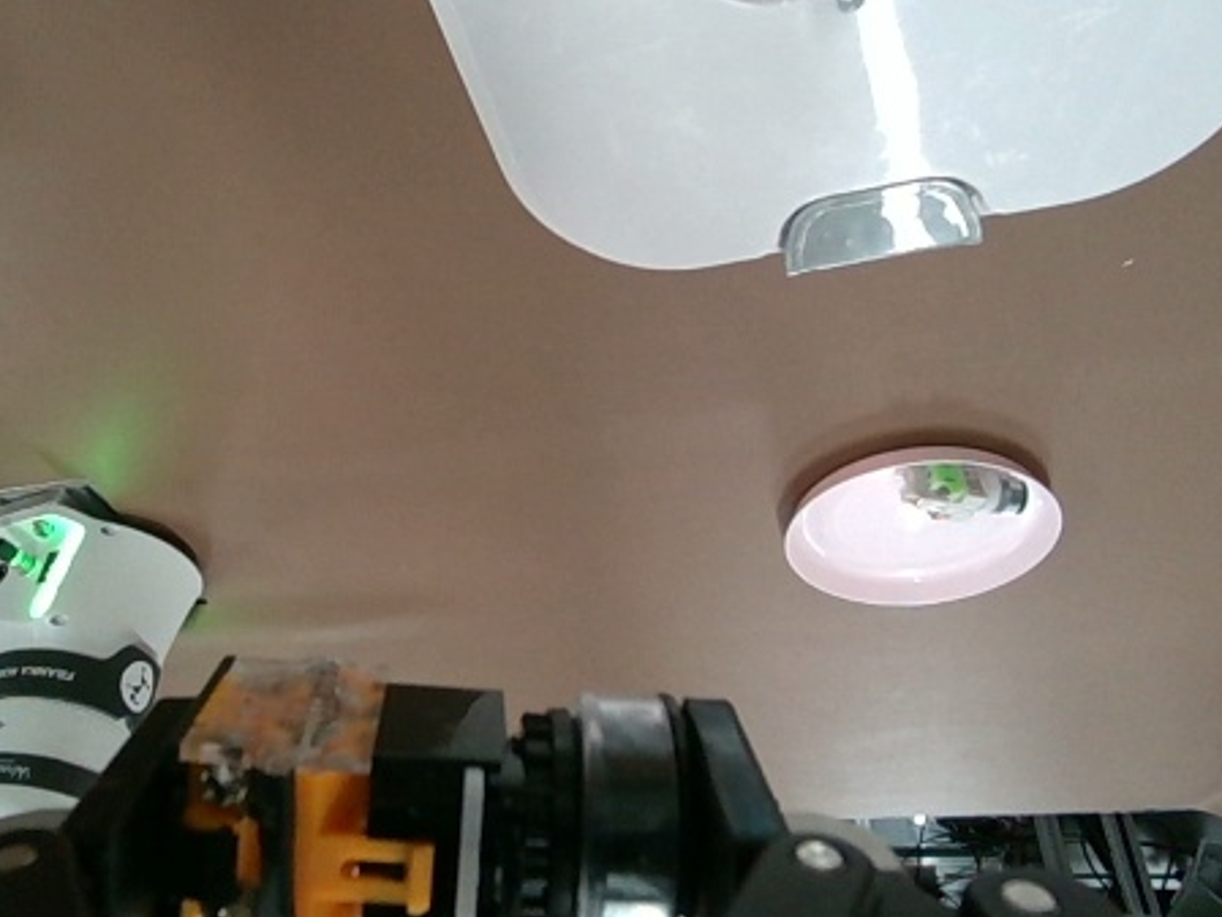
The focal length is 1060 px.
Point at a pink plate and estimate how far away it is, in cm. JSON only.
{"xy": [923, 523], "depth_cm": 72.4}
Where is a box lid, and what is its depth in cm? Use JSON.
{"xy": [719, 42], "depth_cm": 30.9}
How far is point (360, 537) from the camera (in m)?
0.821
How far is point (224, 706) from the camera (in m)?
0.141
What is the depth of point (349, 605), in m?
0.906
